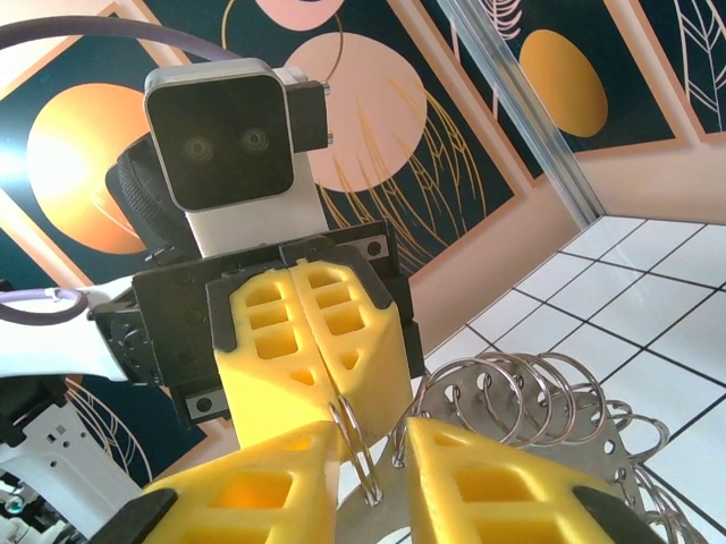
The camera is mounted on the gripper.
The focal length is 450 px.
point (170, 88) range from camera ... 0.130 m
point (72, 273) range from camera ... 0.715 m
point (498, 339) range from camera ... 0.666 m
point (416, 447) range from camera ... 0.076 m
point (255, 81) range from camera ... 0.139 m
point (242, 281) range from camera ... 0.143 m
